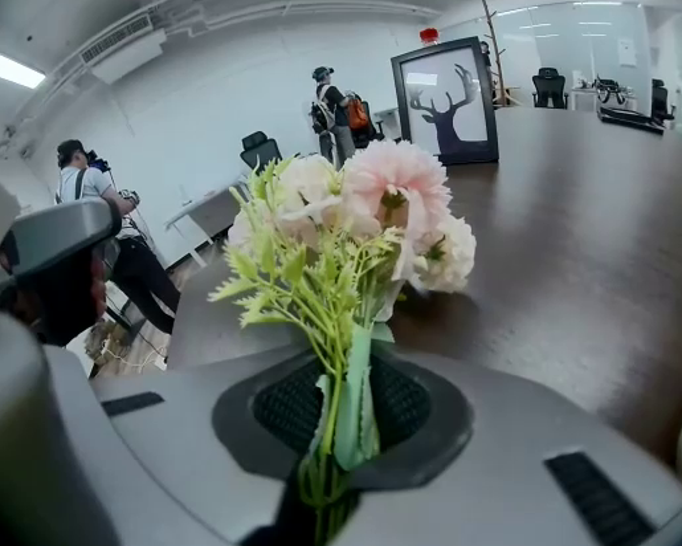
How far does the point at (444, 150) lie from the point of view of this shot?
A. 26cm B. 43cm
A.
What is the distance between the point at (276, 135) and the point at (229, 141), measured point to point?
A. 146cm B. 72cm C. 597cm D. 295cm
B.
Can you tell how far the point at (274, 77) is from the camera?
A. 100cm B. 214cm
B.
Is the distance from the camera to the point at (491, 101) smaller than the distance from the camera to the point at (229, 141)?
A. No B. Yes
B.
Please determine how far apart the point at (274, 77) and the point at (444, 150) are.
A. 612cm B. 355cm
B.
